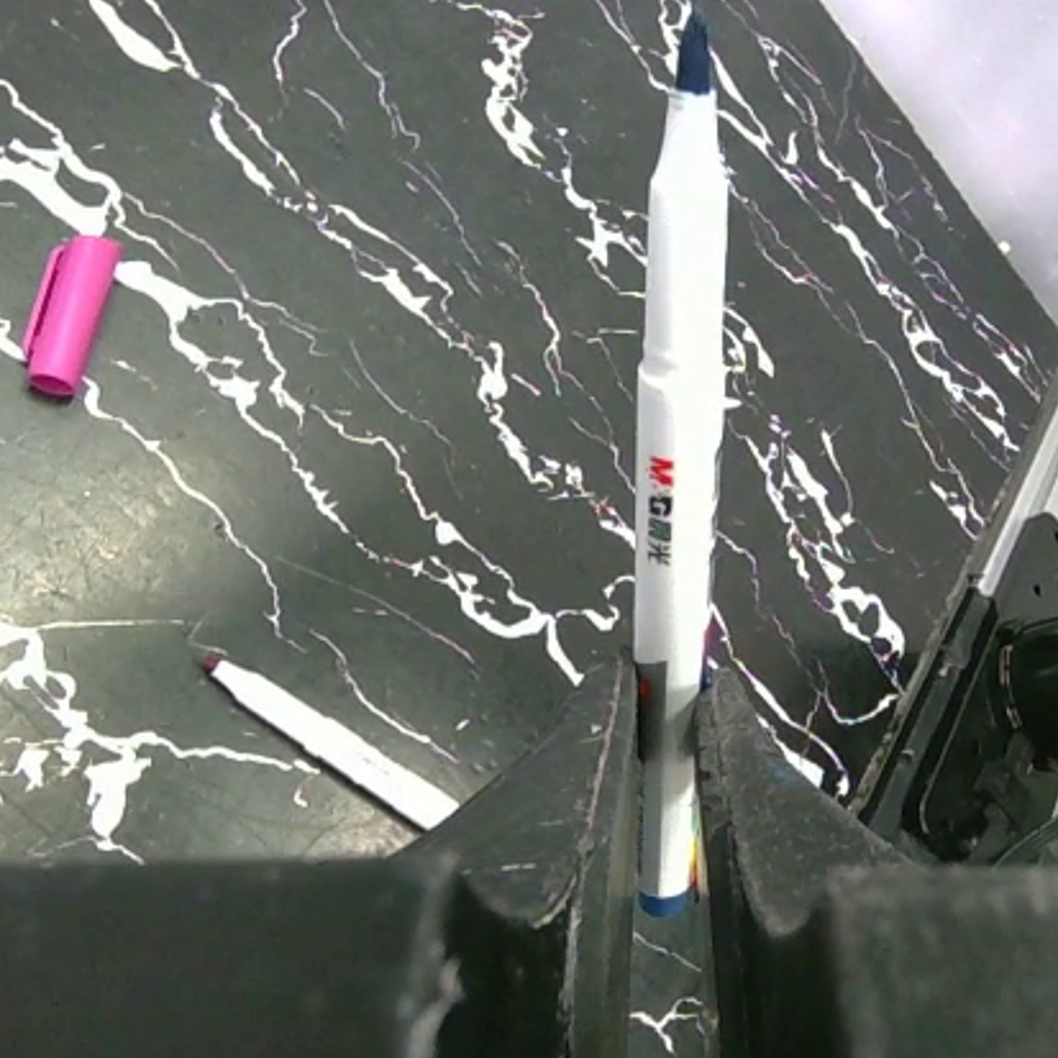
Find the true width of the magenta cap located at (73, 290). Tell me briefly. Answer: About 0.6 inches across.
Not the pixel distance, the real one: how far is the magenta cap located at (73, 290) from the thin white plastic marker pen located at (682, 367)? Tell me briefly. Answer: My estimate is 8.2 inches.
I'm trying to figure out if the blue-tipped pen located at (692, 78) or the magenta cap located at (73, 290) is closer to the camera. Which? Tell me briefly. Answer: the blue-tipped pen
